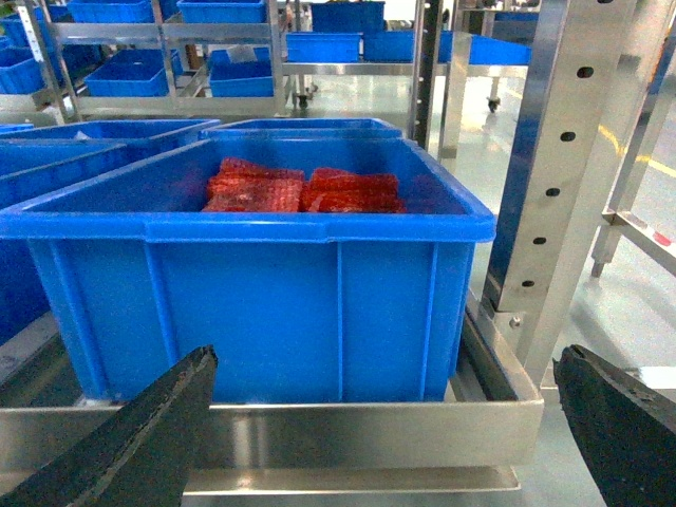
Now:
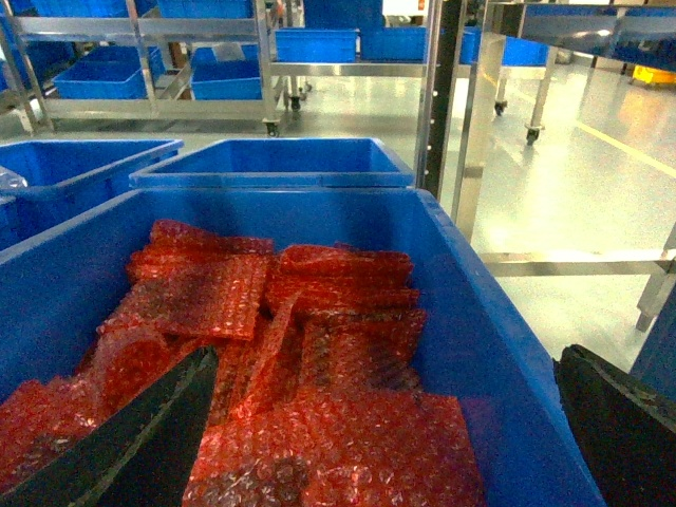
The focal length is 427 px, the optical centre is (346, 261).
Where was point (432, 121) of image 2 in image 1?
[419, 100]
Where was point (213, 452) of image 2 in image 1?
hidden
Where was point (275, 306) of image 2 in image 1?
[308, 204]
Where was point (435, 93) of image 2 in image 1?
[421, 77]
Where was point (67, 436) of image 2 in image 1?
hidden
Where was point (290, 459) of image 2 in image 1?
hidden
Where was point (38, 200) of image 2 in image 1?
[139, 146]
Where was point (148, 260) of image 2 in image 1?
[220, 181]
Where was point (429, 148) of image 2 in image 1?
[417, 121]
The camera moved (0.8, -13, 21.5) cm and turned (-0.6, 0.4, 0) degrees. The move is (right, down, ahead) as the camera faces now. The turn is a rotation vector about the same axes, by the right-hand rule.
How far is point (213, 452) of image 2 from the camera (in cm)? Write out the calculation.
Match in image 1: hidden, so can't triangulate
Estimated depth ≈ 23.1 cm
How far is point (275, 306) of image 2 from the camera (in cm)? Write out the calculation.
Match in image 1: (308, 204)
Lens distortion: small
Without the rotation = (308, 204) rotated by (0.6, -0.4, 0) degrees = (305, 199)
Parallax in y = 199 − 306 = -107 px
Pixels from centre = 199 − 261 = -62 px
Depth = (focal length × move down − pixels from centre × move ahead) / parallax = (427 × (-13) − (-62) × 21.5) / (-107) = (-5551 − (-1333)) / (-107) = -4218 / (-107) = 39.4 cm
